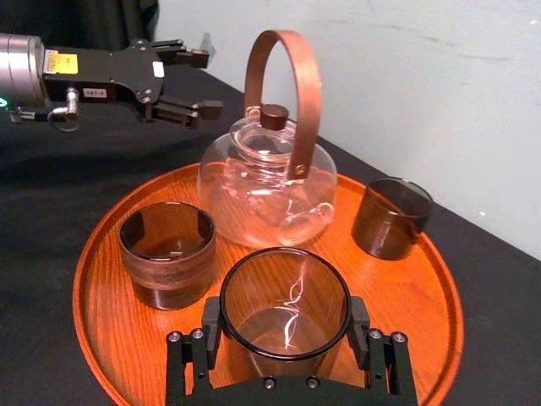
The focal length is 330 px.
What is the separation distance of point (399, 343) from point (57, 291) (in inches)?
10.38

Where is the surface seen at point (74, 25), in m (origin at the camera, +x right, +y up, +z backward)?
(-0.522, 0.482, -0.870)

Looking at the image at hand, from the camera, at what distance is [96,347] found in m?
0.231

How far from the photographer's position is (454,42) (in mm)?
371

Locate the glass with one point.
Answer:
(284,310)

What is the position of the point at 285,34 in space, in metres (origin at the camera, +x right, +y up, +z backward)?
(0.010, 0.134, -0.254)

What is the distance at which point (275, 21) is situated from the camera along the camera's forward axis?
56.9 centimetres

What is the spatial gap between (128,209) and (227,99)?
0.379 m

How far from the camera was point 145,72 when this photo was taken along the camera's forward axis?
312 millimetres

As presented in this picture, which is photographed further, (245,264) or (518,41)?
(518,41)

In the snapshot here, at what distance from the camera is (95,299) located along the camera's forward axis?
0.264 metres

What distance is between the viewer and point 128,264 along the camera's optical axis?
23.3 cm

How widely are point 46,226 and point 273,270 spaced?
0.861 feet

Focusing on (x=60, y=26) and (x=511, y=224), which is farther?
(x=60, y=26)

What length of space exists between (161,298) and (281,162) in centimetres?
14.6

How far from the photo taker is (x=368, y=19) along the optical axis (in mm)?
439

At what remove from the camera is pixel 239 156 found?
0.994ft

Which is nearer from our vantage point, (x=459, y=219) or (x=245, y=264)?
(x=245, y=264)
